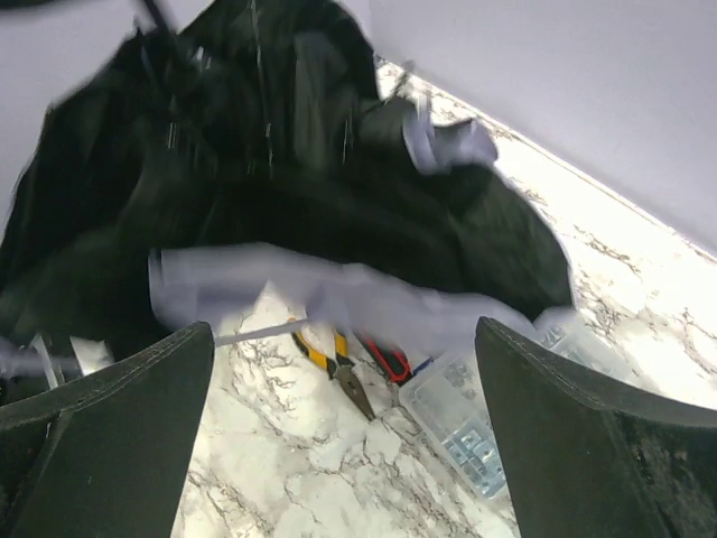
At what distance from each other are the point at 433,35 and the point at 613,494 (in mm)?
790

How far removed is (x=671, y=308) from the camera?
50.4 centimetres

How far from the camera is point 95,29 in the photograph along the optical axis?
0.580 m

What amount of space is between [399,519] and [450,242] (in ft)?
1.088

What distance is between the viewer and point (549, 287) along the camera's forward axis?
0.757 ft

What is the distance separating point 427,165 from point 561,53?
455 millimetres

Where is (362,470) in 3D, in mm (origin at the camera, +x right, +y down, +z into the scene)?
(1, 209, 461)

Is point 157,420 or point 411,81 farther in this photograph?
point 411,81

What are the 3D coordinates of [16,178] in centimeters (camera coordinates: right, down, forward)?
(-50.5, -13.5, 63.6)

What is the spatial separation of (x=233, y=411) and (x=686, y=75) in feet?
2.018

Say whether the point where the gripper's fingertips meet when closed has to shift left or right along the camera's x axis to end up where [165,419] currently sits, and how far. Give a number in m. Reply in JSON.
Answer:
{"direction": "left", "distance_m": 0.044}

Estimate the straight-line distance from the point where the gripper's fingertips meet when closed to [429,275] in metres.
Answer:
0.090

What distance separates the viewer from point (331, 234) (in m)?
0.226

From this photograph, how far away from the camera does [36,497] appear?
0.069 meters

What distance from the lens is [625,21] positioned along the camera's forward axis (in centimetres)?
47.0

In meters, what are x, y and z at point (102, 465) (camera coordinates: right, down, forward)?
(-0.051, 0.038, 0.085)

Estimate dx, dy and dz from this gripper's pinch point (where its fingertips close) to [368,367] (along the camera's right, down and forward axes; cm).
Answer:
(1.4, 9.3, 37.1)

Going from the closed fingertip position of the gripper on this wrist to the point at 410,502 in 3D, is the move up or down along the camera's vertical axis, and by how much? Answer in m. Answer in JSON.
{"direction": "down", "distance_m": 0.212}

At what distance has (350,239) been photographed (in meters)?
0.226

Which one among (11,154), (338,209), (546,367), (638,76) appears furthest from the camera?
(11,154)

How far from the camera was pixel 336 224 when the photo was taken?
22.4cm

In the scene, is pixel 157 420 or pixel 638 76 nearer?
pixel 157 420

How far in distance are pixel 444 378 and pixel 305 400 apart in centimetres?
16.2

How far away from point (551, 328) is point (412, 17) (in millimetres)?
569

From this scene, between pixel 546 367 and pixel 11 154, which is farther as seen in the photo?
pixel 11 154

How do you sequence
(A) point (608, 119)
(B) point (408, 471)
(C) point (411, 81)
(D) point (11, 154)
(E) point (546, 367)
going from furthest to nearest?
(C) point (411, 81)
(D) point (11, 154)
(A) point (608, 119)
(B) point (408, 471)
(E) point (546, 367)

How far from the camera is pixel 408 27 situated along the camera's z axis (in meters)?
0.766
